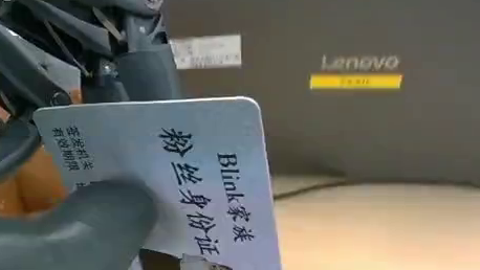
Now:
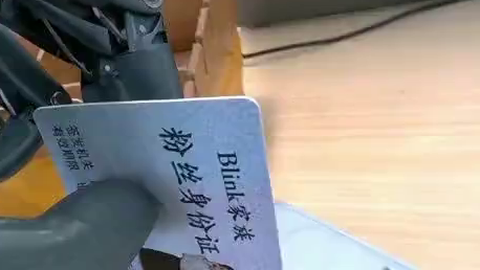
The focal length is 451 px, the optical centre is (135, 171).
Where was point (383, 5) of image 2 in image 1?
[295, 174]
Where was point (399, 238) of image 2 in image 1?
out of view
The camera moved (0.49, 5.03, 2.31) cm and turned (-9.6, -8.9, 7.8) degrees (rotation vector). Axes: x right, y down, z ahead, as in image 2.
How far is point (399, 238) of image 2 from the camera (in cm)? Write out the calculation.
In image 1: out of view, so can't triangulate
Depth by eye ~ 20.1 cm
